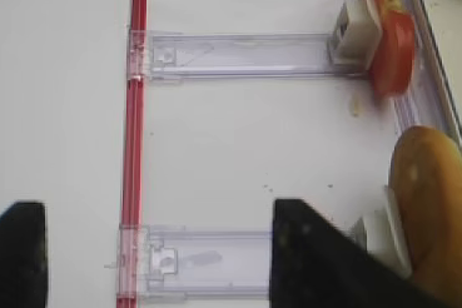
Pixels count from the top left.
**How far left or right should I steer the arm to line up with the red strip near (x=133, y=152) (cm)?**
Just about 1.2 centimeters to the left.

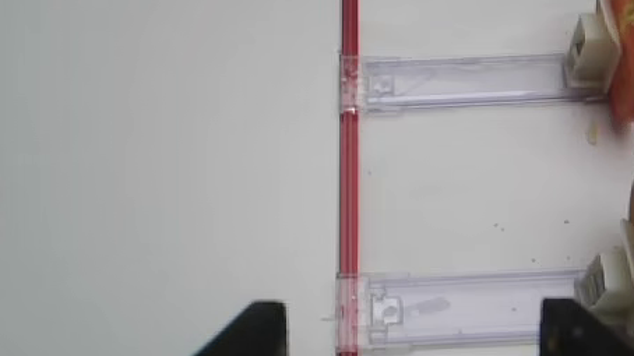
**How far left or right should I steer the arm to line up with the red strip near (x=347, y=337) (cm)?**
Just about 3.0 centimeters to the left.

